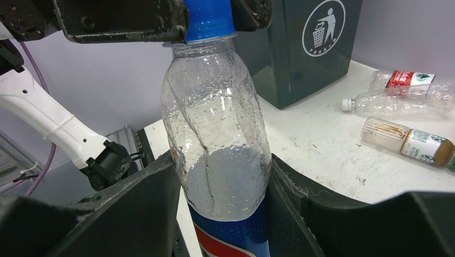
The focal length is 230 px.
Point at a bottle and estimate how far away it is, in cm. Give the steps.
Position in the image: (424, 99)
Edges: (397, 87), (399, 115)
Apparent span = sqrt((399 - 397)^2 + (115 - 87)^2) = 28 px
Physical span: about 6.6 cm
Depth = focal length * physical span / apparent span = 230 * 6.6 / 28 = 54.2 cm
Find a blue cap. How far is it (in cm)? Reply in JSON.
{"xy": [211, 12], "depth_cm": 8.5}
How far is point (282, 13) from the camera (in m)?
0.472
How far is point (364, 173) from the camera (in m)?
0.457
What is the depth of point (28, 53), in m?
0.552
